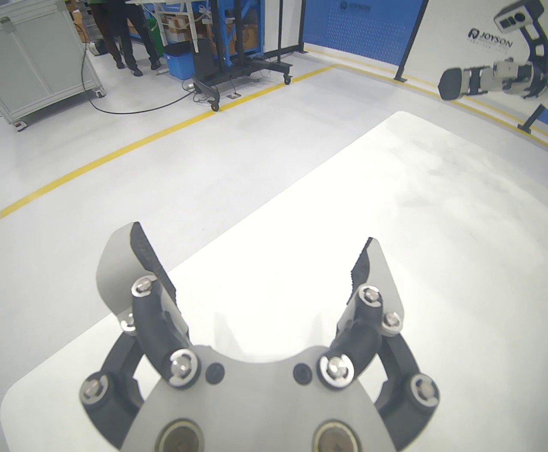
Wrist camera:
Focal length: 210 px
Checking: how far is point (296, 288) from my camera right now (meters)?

Roughly 0.275 m.

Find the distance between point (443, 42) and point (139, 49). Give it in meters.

Around 4.282 m.

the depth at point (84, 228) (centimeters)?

Roughly 108.6 cm from the viewpoint.

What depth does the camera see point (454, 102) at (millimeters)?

Its depth is about 2064 mm.

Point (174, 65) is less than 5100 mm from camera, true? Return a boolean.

True

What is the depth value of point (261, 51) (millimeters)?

Approximately 2497 mm.

